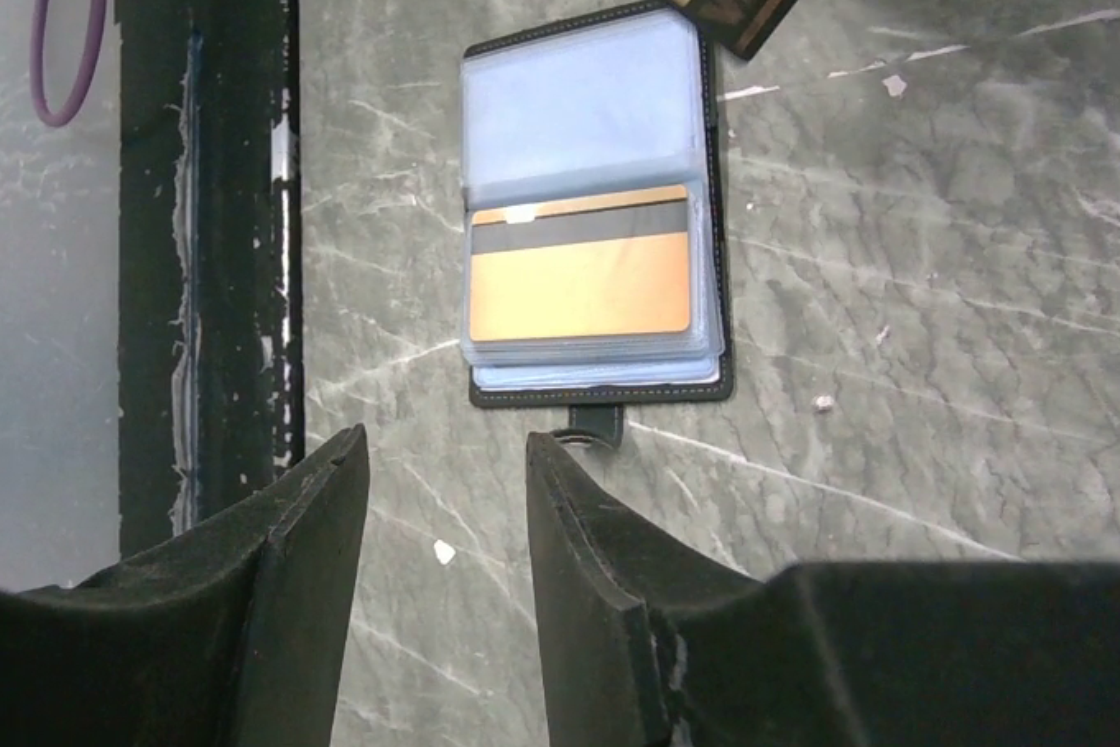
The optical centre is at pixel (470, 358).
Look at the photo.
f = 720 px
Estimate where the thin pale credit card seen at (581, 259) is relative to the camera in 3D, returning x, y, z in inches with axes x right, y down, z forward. (1.7, -1.5, 10.6)
